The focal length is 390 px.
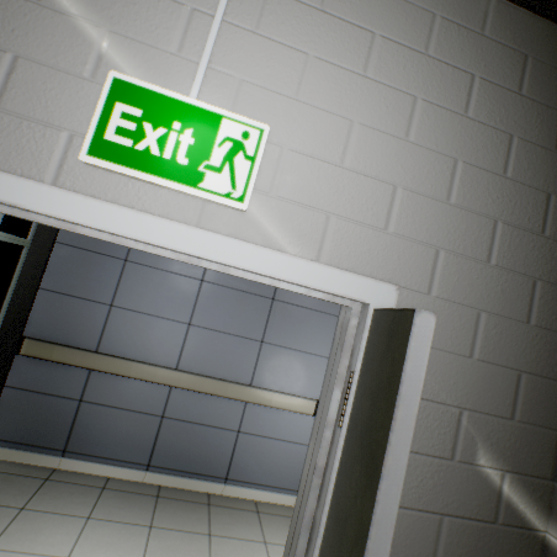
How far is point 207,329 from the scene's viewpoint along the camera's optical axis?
172 inches

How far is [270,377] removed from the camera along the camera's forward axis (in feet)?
14.7

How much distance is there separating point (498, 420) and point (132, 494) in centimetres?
367

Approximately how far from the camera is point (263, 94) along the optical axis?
1.22 metres

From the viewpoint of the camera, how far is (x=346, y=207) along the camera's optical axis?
4.14 feet

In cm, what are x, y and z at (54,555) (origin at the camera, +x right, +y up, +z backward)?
(-154, -190, -293)

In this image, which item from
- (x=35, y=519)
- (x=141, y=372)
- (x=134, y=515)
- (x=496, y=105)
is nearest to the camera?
(x=496, y=105)

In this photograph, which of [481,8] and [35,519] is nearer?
[481,8]

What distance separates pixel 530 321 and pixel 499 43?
1033 mm

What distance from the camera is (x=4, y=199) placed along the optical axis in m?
1.06

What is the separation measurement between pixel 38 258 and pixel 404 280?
156 inches

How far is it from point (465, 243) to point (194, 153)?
0.95 meters

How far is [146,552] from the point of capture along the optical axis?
3.17 metres

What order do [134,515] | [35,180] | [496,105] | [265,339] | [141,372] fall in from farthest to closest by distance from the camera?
1. [265,339]
2. [141,372]
3. [134,515]
4. [496,105]
5. [35,180]

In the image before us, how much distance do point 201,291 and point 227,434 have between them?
5.11ft

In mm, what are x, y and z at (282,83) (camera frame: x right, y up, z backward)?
(15, 633, -1234)

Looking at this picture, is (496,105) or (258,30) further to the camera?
(496,105)

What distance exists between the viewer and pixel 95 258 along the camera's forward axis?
418 cm

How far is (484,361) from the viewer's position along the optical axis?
134 centimetres

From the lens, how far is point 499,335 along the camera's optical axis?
135 cm

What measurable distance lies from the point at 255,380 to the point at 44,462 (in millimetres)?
2147

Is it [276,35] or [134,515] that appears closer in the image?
[276,35]

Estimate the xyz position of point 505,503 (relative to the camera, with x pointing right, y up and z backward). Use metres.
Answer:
(0.76, -0.75, -1.33)
